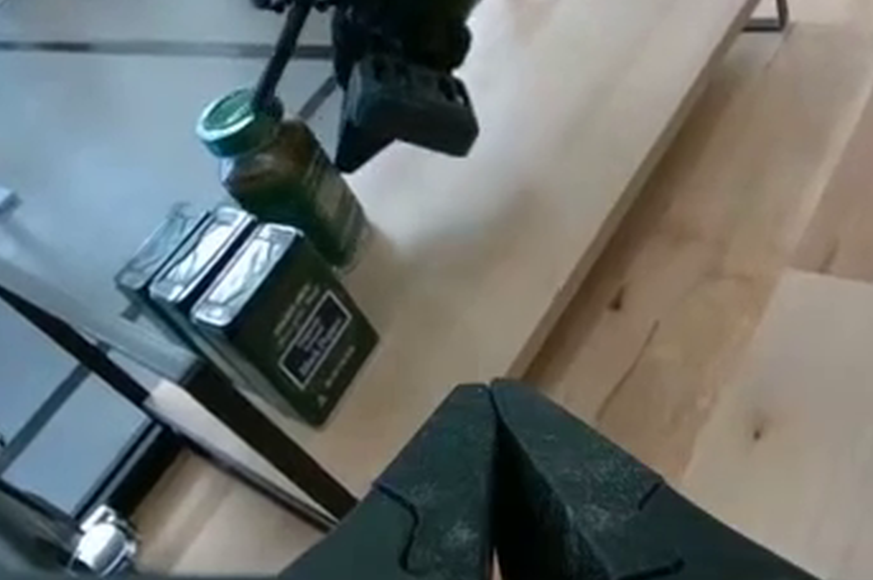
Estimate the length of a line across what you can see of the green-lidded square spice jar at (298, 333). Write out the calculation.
Real size ≈ 8.1 cm
Opposite edges: (230, 265), (347, 382)
Size in the image = √((347 − 230)² + (382 − 265)²) = 165 px
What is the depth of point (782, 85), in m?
0.48
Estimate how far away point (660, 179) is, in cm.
47.3
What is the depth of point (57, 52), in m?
3.84
